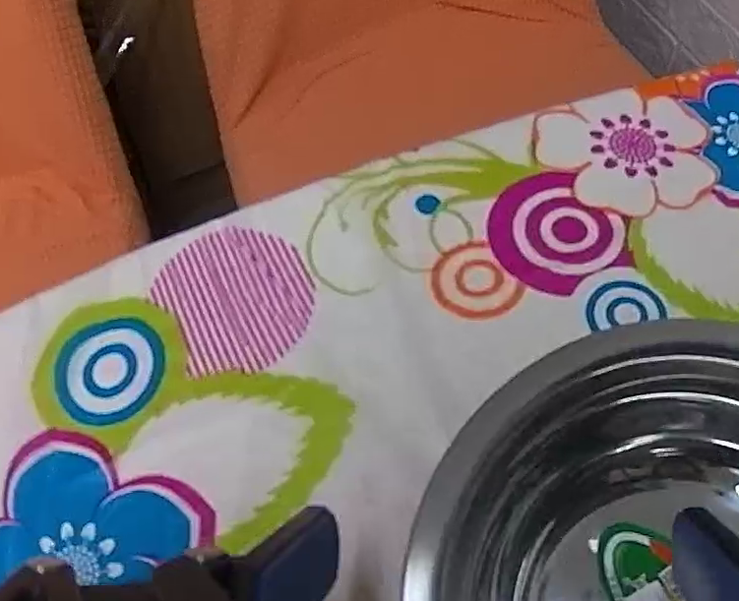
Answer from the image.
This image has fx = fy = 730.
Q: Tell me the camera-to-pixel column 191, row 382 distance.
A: 22.5 centimeters.
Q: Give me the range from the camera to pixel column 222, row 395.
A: 22.2 centimeters.
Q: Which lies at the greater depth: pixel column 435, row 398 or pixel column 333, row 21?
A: Pixel column 333, row 21.
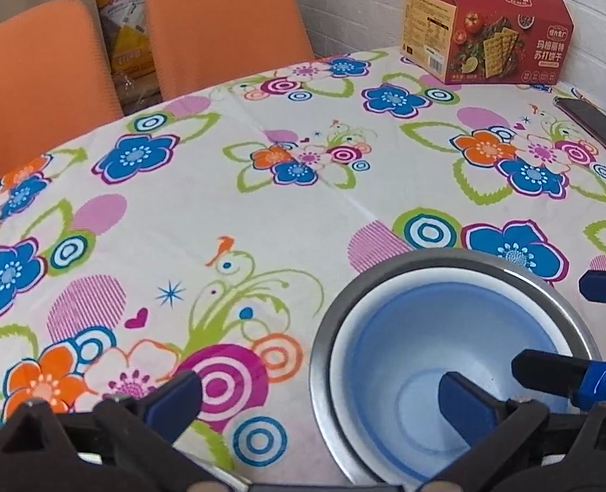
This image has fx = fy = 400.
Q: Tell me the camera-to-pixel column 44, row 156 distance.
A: 38.1 centimeters.
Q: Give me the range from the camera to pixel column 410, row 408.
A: 18.5 centimeters.
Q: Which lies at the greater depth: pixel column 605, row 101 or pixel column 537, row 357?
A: Pixel column 605, row 101.
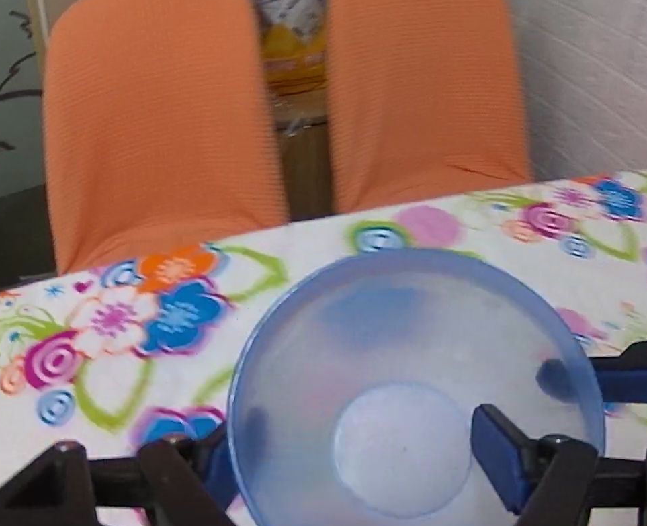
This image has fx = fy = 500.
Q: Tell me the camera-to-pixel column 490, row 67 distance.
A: 82.4 centimeters.
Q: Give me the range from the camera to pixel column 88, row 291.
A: 35.8 centimeters.
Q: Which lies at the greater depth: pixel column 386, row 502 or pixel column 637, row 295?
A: Pixel column 637, row 295.
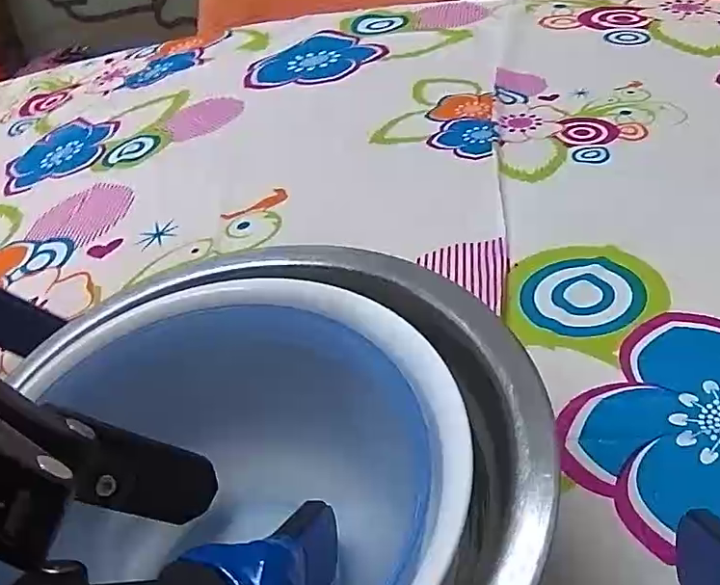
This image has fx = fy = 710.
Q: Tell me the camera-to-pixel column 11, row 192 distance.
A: 39.3 centimeters.
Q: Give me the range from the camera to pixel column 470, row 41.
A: 41.7 centimeters.
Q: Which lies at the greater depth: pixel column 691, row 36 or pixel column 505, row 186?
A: Pixel column 691, row 36.
